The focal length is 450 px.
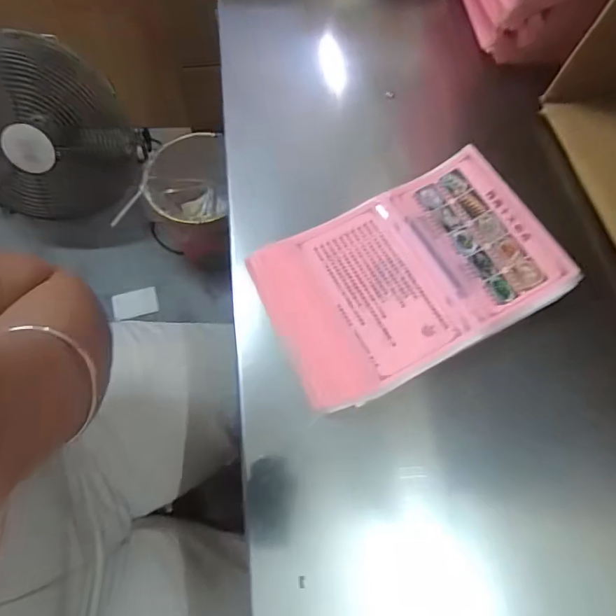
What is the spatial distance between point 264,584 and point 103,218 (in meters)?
0.835

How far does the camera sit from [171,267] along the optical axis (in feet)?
3.509

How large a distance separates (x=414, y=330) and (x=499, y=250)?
0.294ft

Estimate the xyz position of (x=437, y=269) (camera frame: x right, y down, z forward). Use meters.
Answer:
(0.092, -0.028, 0.324)

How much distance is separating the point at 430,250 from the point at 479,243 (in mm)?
38

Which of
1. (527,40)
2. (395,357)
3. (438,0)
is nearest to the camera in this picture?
(395,357)

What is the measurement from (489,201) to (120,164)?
3.422 ft

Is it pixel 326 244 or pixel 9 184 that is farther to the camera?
pixel 9 184

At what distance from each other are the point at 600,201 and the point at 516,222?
14.3 cm

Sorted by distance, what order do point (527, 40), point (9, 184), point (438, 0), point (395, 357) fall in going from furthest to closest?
point (9, 184), point (438, 0), point (527, 40), point (395, 357)

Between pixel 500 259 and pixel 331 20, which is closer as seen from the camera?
pixel 500 259

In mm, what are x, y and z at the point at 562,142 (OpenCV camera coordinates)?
(223, -147, 405)

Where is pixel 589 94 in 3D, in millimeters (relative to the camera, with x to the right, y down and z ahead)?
(227, -173, 371)

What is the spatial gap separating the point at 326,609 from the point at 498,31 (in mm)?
588

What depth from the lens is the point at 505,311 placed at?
31.6 cm

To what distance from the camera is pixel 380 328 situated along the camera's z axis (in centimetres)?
30.9

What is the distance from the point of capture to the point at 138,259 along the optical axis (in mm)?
1055

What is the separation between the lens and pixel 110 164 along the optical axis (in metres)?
1.120

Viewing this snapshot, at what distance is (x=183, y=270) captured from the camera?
107.7 cm

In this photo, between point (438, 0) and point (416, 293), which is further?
point (438, 0)

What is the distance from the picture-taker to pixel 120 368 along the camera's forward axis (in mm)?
455

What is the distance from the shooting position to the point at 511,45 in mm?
402

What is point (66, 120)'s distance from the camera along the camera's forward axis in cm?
88.6
